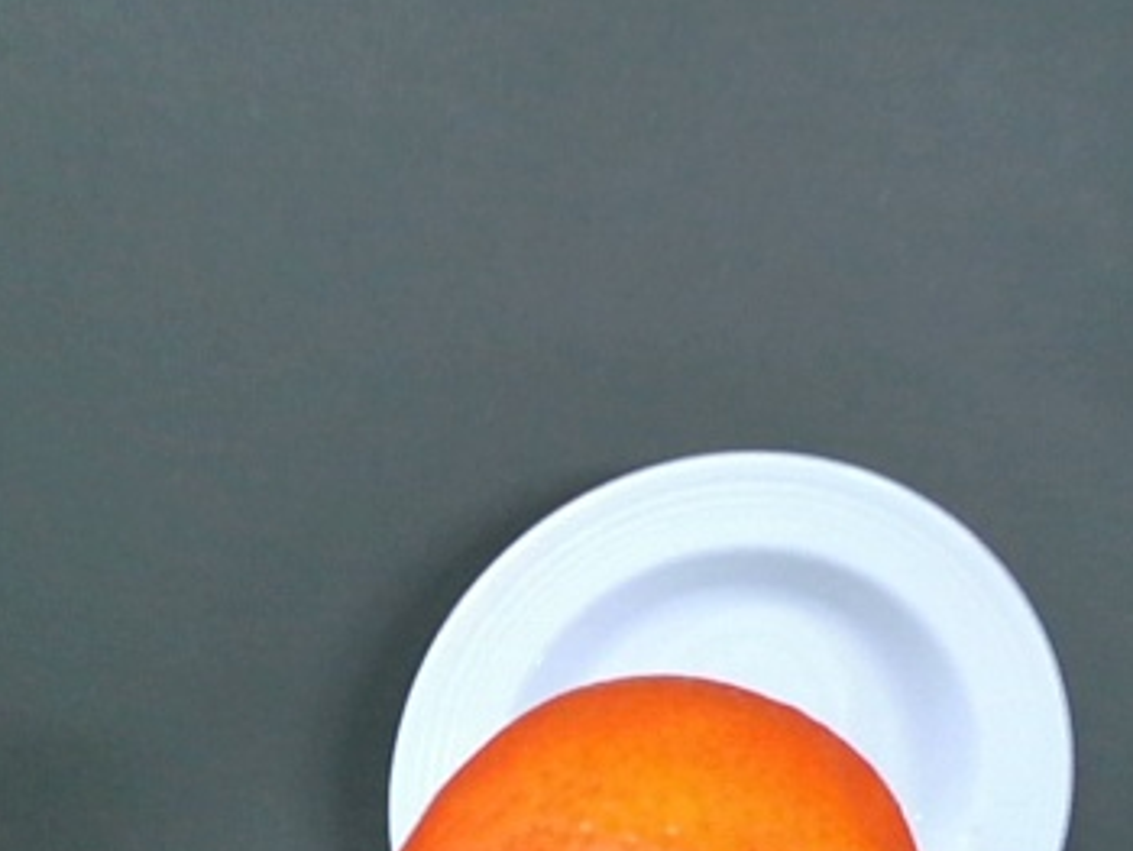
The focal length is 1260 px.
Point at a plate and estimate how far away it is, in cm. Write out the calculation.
Position in the image: (804, 580)
Edge pixels: (444, 625), (1069, 733)
Apparent span = √((1069 - 444)² + (733 - 625)²) = 634 px
Real span ≈ 21.2 cm
Distance = focal length × real span / apparent span = 1260 × 21.2 / 634 = 42.1 cm
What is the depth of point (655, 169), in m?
0.402
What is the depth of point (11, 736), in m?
0.381
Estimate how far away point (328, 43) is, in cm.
37.8
